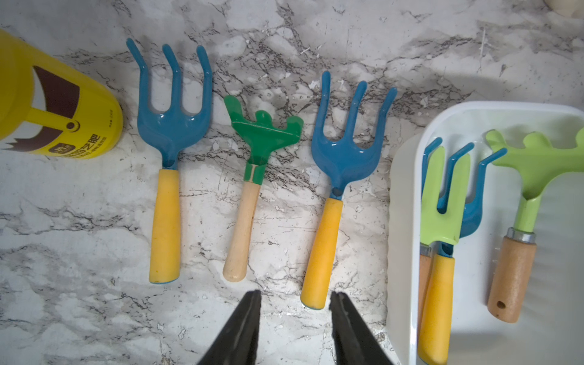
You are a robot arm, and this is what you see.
Q1. Please report the distance between the lens and the dark rake at (261, 135). Round it. Tell me briefly.
A1. The dark rake at (261, 135) sits about 8 in away.

Q2. Give me the direct distance from the yellow bottle at (62, 111) to the lime fork at (441, 227). Round it. Tell me briefly.
A2. Roughly 13 in.

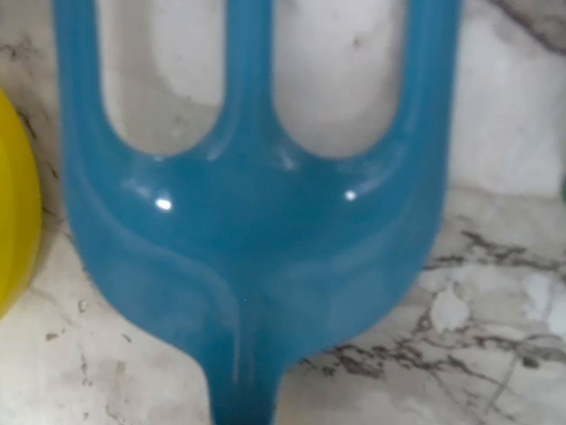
Q3. Please report the distance between the lens and pixel (487, 391). Round it. Tell me briefly.
A3. Pixel (487, 391) sits about 3 in away.

Q4. Give me the direct distance from pixel (496, 91) to pixel (487, 391). Round it. Tell me briefly.
A4. Roughly 2 in.

